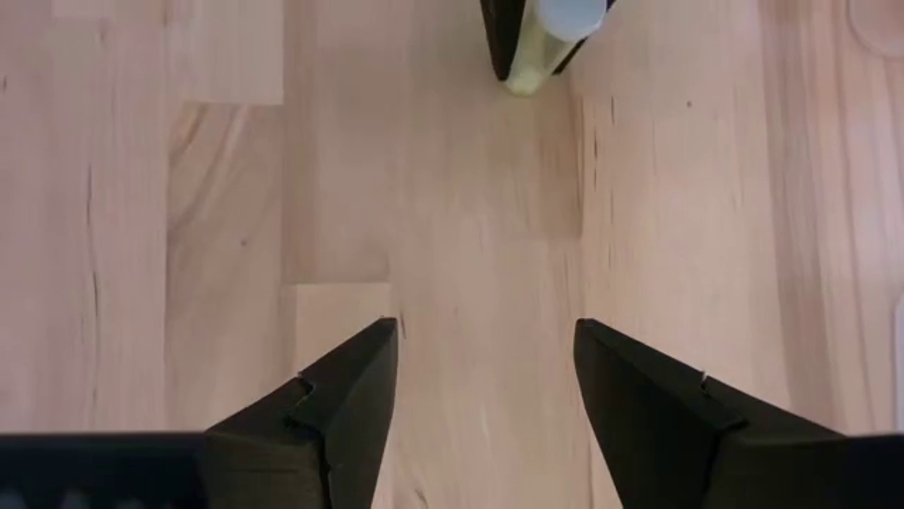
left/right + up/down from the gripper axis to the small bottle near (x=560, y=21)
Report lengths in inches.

Move the gripper 1.1 in right and 3.0 in up.

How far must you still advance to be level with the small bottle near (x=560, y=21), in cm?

I'd say 8.5 cm.

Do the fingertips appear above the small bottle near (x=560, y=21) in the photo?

No.

